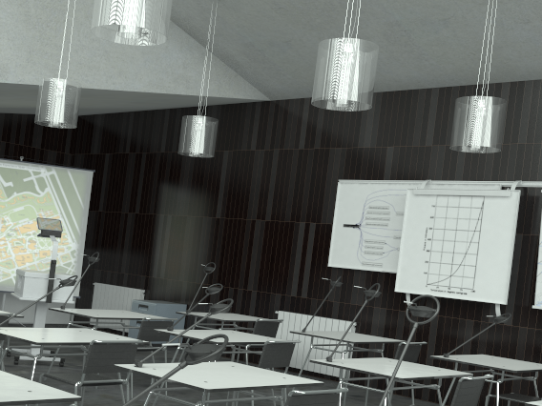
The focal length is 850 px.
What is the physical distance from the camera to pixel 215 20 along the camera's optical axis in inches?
337

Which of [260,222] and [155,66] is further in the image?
[260,222]

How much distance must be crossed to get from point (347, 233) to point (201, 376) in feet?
18.0

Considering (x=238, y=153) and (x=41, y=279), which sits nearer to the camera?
(x=41, y=279)

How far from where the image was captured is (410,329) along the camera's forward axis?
8929mm

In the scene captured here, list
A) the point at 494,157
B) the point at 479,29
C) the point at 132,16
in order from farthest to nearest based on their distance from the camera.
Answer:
the point at 494,157, the point at 479,29, the point at 132,16

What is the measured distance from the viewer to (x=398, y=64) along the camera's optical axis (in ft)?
29.2

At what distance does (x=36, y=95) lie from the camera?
9.29 m

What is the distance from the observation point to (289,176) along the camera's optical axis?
33.7ft

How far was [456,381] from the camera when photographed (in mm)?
8539

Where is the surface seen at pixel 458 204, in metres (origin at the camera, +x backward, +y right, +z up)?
(-8.53, 1.83, -0.02)

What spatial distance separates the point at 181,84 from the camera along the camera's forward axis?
9481 mm

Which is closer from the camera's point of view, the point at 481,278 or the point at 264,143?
the point at 481,278

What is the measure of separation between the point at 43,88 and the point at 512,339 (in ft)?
16.1

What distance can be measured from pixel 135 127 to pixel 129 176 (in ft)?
2.39

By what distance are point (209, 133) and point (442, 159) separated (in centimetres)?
247

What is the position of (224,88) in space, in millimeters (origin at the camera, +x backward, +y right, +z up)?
(-10004, -548, 1346)

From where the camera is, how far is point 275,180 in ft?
34.1

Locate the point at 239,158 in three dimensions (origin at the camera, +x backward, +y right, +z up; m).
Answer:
(-10.84, -0.41, 0.56)

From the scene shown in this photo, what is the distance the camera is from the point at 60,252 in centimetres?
1145

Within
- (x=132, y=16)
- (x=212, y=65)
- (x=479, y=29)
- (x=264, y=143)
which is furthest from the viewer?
(x=264, y=143)

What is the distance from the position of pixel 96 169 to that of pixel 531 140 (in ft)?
22.0

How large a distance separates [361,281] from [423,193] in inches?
49.7
